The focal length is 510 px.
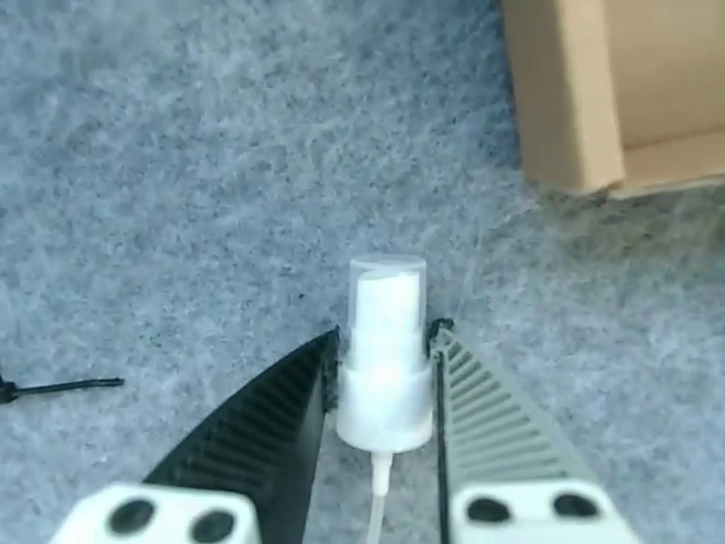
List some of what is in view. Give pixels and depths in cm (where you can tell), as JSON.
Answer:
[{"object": "black cable tie", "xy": [58, 389]}, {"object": "box", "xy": [589, 102], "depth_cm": 6.7}]

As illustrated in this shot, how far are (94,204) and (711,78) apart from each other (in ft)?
0.452

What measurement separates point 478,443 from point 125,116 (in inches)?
4.05

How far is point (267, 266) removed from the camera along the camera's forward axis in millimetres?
123

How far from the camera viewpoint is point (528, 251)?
0.116 metres

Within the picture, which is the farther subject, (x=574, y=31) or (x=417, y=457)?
(x=417, y=457)

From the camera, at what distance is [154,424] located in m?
0.139

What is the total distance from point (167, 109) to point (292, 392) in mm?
69

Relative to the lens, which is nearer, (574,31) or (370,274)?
(574,31)

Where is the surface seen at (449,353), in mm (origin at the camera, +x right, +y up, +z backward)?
(19, -18, -113)

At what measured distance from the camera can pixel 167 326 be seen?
5.14 inches

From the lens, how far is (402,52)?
108mm

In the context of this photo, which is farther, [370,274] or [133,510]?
[370,274]

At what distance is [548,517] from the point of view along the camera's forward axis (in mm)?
72

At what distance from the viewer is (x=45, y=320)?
0.438 ft

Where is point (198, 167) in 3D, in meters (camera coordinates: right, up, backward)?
(-0.038, 0.024, -0.119)

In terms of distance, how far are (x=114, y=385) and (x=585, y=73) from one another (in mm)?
129

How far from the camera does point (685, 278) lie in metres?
0.114
